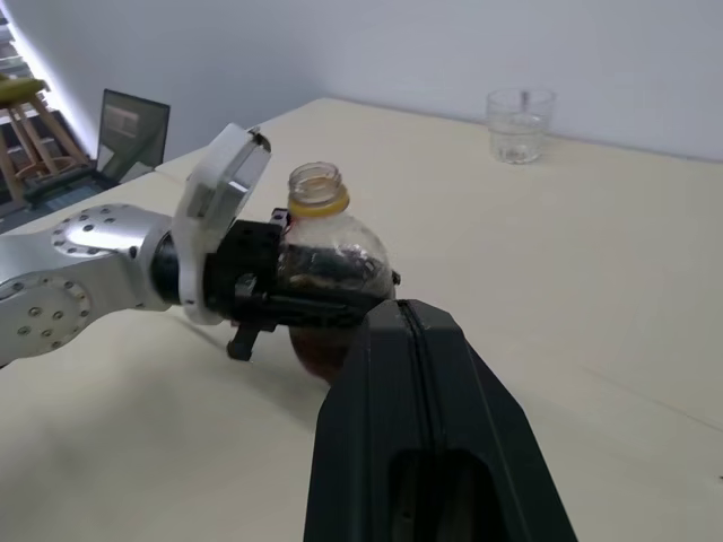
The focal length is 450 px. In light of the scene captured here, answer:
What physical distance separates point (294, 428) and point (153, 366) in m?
0.14

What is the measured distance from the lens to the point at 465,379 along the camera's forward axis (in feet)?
0.22

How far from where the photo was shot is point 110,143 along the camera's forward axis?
115.2cm

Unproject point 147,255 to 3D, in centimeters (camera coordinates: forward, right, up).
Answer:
(26.2, -12.2, 0.9)

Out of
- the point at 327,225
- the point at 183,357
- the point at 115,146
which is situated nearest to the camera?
the point at 327,225

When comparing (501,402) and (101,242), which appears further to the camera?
(101,242)

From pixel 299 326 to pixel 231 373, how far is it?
0.389 feet

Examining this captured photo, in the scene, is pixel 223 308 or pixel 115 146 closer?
pixel 223 308

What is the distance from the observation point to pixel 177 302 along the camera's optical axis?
10.96 inches

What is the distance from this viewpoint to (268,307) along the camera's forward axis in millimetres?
248

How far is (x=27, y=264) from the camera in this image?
238mm

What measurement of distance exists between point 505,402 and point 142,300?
0.27m

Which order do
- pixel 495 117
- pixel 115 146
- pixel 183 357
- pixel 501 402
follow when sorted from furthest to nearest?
pixel 115 146, pixel 495 117, pixel 183 357, pixel 501 402

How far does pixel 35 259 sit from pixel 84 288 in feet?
0.09

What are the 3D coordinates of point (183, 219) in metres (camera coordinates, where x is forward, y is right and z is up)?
(0.224, -0.086, 0.026)

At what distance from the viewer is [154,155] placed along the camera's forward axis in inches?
40.91

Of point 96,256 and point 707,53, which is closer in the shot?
point 96,256

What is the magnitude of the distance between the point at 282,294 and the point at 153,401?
0.531 ft

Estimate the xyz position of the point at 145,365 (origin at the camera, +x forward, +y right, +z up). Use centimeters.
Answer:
(36.1, -17.1, -7.7)

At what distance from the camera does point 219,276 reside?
0.815 ft

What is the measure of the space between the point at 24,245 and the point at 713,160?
26.62 inches

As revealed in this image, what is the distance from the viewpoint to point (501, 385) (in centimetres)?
6.9

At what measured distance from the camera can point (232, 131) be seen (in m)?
0.21
